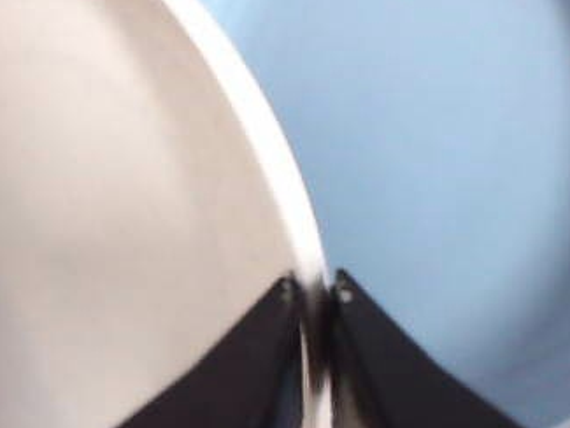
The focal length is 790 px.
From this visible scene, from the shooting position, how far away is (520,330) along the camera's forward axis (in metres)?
0.241

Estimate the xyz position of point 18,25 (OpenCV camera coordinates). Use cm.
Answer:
(-5.7, -4.1, 17.0)

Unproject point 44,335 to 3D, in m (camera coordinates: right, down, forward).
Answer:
(-0.057, 0.028, 0.195)

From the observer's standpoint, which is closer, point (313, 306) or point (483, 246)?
point (313, 306)

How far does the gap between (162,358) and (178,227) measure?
0.030 m

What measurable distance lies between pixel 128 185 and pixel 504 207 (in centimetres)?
12.7

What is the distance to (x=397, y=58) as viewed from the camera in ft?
0.859

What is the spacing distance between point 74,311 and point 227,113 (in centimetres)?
7.0

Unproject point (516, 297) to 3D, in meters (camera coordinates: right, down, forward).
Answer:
(0.070, 0.025, 0.243)

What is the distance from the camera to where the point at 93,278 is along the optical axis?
181 millimetres

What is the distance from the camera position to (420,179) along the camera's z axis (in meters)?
0.264

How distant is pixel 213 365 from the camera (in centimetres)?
9.9

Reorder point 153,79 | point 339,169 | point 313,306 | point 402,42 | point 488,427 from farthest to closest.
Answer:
point 339,169 → point 402,42 → point 153,79 → point 313,306 → point 488,427

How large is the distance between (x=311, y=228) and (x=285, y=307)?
2.1 cm

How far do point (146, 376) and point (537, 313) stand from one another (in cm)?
12.1

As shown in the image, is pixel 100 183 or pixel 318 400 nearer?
pixel 318 400

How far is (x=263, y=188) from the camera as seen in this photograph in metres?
0.140

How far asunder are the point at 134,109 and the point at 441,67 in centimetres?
12.7

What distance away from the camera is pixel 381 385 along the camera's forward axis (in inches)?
3.68

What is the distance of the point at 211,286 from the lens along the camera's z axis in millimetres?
160

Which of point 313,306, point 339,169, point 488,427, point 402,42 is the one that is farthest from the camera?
point 339,169

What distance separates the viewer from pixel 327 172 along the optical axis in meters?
0.284

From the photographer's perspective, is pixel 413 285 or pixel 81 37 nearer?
pixel 81 37
